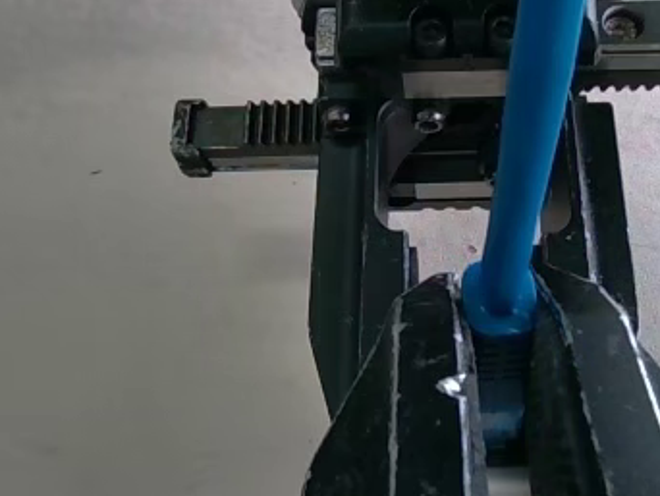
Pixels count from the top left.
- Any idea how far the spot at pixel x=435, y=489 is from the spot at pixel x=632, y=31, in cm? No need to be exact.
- roughly 9 centimetres
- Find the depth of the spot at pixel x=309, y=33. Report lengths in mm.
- roughly 119 millimetres
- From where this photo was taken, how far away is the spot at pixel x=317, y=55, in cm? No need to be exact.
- roughly 11 centimetres
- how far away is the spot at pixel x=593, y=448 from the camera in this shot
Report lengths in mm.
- roughly 61 millimetres
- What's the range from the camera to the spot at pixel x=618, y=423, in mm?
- roughly 62 millimetres
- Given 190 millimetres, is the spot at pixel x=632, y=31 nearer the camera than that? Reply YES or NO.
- YES
